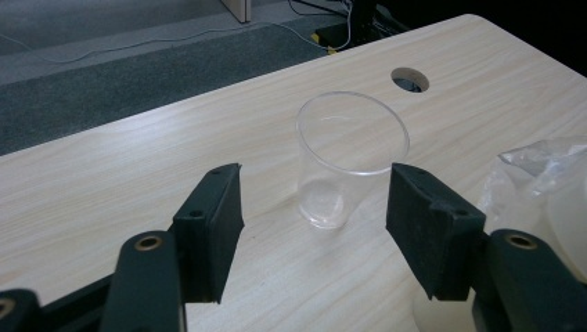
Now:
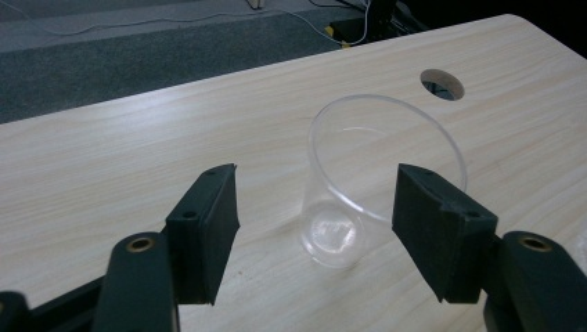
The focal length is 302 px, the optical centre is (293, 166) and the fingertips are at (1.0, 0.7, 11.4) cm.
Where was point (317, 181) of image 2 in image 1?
[309, 165]
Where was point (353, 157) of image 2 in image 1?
[335, 141]
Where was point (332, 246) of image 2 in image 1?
[325, 214]
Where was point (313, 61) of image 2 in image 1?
[301, 68]
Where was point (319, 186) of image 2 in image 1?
[311, 169]
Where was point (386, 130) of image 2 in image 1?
[361, 121]
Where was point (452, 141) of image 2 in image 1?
[405, 130]
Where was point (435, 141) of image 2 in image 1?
[399, 129]
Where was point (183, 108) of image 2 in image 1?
[183, 120]
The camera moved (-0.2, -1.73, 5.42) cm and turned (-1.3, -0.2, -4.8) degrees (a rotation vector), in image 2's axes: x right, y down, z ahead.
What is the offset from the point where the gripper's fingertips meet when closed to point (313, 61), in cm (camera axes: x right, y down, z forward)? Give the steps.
Match in image 1: (301, 68)
Lens distortion: small
Corrected for the turn = (301, 68) rotated by (1.3, 0.2, 4.8) degrees = (311, 61)
Disparity in x = 311 - 313 = -2 px, too small to triangulate
Depth by eye ≈ 31.0 cm
Right of the camera = (x - centre x) × depth / focal length = (313 - 293) × 31.0 / 302 = 2.1 cm
Down from the camera = (y - centre y) × depth / focal length = (61 - 166) × 31.0 / 302 = -10.8 cm
From the fingertips = (right, down, depth) - fingertips = (2.1, -10.8, 31.0) - (1.0, 0.7, 11.4) = (1.1, -11.5, 19.6) cm
Is that point where the fingertips would close? no
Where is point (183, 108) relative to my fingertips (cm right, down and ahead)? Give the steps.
Match in image 1: (183, 120)
Lens distortion: small
Corrected for the turn = (183, 120) rotated by (1.3, 0.2, 4.8) degrees = (188, 104)
Disparity in x = 188 - 183 = 5 px, too small to triangulate
Depth by eye ≈ 25.0 cm
Right of the camera = (x - centre x) × depth / focal length = (183 - 293) × 25.0 / 302 = -9.1 cm
Down from the camera = (y - centre y) × depth / focal length = (108 - 166) × 25.0 / 302 = -4.8 cm
From the fingertips = (right, down, depth) - fingertips = (-9.1, -4.8, 25.0) - (1.0, 0.7, 11.4) = (-10.1, -5.5, 13.6) cm
Is that point where the fingertips would close? no
